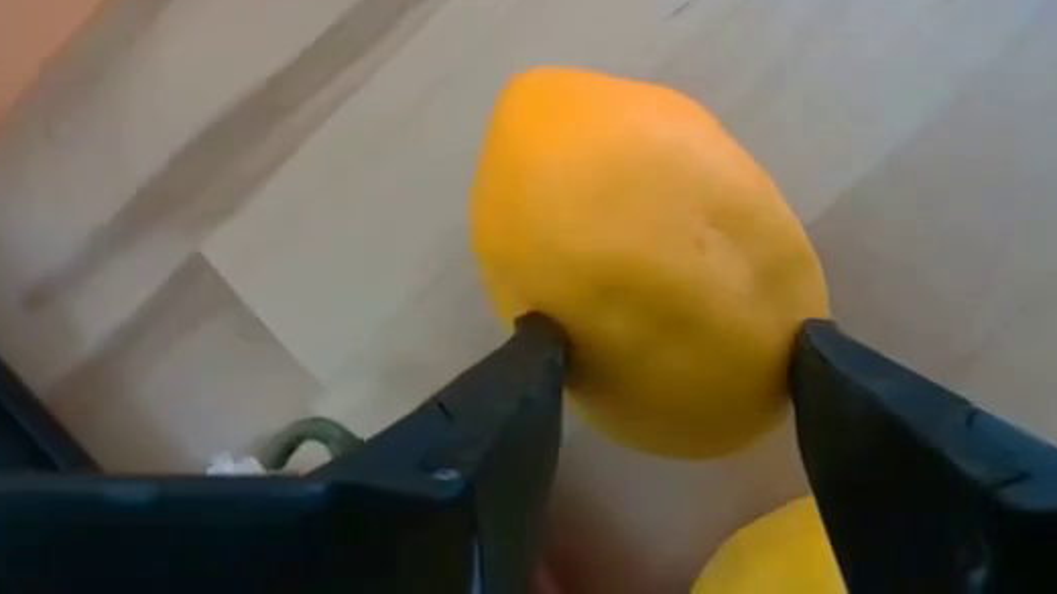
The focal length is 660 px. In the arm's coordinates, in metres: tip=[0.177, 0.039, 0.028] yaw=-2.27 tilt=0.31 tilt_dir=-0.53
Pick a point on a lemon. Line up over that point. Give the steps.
Lemon: pixel (643, 259)
Going straight down, the gripper lands at: (658, 349)
Error right in the image ≈ -0.003 m
Error up in the image ≈ 0.016 m
Image right, in the arm's axes = (cos(yaw), sin(yaw)) = (cos(-2.27), sin(-2.27)) = (-0.644, -0.765)
Image up, in the arm's axes = (-sin(yaw), cos(yaw)) = (0.765, -0.644)
Move = error right × image right + error up × image up = -0.003 × (-0.644, -0.765) + 0.016 × (0.765, -0.644) = (0.014, -0.008) m
New position = tip + move = (0.177, 0.039) + (0.014, -0.008) = (0.191, 0.031) m
Distance to move = √(0.014² + (-0.008)²) = 0.016 m
Lined up before moving (within 0.02 m)? 0.016 < 0.02, so yes
